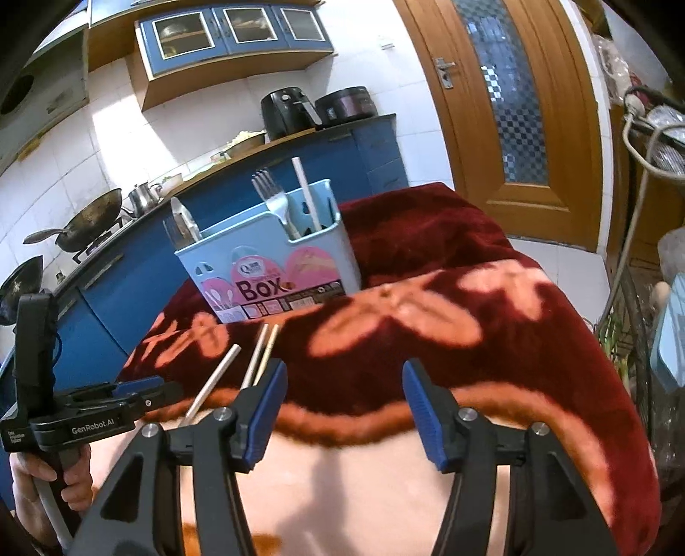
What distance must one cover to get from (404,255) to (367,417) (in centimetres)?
20.3

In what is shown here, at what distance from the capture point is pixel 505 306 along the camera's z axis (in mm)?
178

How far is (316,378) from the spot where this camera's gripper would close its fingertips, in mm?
67

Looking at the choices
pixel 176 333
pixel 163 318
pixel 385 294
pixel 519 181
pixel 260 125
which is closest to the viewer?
pixel 385 294

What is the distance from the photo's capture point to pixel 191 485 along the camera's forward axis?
0.132 m

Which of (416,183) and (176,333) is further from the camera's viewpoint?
(416,183)

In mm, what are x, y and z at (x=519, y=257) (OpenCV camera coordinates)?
(178, -40, 219)

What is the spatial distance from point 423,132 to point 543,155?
2.181ft

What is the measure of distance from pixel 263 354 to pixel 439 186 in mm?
428

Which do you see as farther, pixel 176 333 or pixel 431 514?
pixel 176 333

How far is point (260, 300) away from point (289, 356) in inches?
3.40

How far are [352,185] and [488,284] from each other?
1.049 m

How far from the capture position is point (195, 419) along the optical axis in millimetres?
186

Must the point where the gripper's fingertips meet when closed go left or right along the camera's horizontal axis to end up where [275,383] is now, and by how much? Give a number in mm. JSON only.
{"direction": "left", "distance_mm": 29}

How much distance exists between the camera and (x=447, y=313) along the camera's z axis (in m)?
0.195

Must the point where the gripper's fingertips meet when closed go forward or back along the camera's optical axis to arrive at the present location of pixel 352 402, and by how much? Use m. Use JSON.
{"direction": "forward", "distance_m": 0.032}

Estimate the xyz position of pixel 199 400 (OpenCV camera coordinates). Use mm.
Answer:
(-128, 93, 196)

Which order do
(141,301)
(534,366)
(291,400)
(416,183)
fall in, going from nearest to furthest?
(534,366)
(291,400)
(141,301)
(416,183)

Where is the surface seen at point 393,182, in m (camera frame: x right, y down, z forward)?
(0.280, -0.636, 1.342)

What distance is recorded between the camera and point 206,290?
0.278m

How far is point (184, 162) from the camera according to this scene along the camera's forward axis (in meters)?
0.959

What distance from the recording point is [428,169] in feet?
4.368

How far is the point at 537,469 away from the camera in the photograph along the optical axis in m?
0.046

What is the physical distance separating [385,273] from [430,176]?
4.370 ft

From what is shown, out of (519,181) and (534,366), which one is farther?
(519,181)

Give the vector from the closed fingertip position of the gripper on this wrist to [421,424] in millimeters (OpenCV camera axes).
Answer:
(28, 12, -41)

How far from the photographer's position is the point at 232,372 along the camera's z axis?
0.724ft
